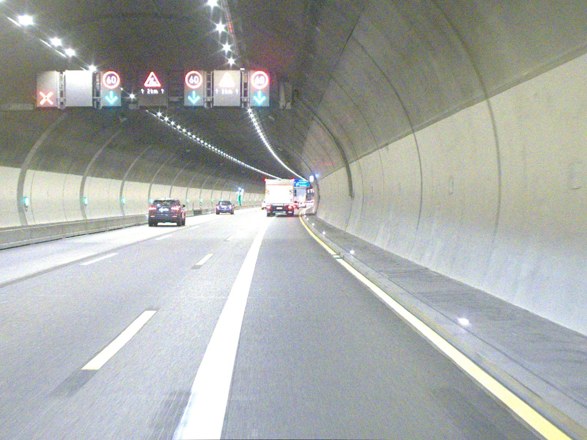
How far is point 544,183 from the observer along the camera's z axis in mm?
16882

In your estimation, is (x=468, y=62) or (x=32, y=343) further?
(x=468, y=62)

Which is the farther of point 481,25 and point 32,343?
point 481,25

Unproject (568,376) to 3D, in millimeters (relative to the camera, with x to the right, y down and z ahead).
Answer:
(2267, 1276, 10391)

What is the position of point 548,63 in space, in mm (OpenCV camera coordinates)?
(3157, -1928, 15607)

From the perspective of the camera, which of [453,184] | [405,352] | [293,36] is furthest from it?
[293,36]

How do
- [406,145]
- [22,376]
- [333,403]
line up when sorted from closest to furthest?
[333,403]
[22,376]
[406,145]

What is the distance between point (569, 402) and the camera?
9159mm

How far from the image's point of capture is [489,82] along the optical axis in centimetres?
1954

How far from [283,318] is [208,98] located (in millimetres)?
35931

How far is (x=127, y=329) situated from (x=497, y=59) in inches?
288

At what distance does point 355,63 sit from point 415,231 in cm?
540

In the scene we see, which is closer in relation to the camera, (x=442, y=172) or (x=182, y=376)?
(x=182, y=376)

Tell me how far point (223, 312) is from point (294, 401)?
291 inches

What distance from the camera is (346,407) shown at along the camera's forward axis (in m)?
9.22

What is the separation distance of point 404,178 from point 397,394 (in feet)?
86.4

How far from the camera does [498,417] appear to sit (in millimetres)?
8840

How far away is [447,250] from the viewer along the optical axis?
82.4 ft

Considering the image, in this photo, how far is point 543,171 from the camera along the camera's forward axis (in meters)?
16.9

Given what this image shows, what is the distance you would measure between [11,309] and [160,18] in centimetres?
3127

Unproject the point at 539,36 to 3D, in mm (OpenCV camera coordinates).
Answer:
(2995, -2225, 15346)

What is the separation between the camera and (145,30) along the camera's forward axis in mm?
49946

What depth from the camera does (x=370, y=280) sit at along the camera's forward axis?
78.9 ft
